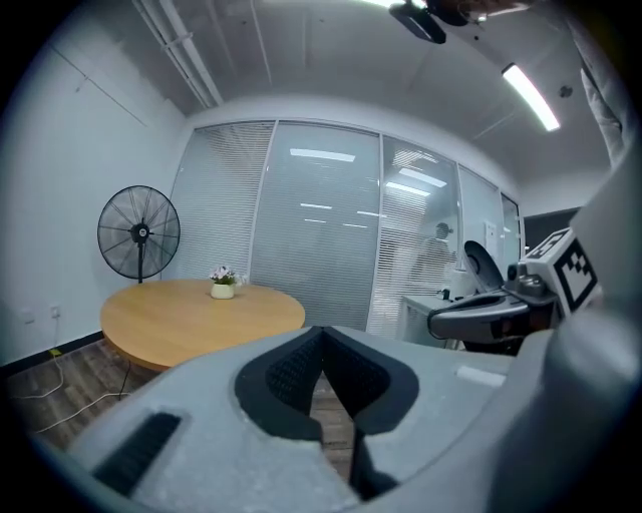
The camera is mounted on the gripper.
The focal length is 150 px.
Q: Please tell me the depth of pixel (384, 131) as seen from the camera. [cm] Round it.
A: 133 cm
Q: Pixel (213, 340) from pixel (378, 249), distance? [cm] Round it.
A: 129 cm
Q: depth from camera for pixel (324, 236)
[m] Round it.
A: 1.28 m
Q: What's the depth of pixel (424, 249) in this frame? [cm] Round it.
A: 135 cm
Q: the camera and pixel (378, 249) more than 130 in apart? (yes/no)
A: no
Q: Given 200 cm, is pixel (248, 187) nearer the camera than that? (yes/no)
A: yes
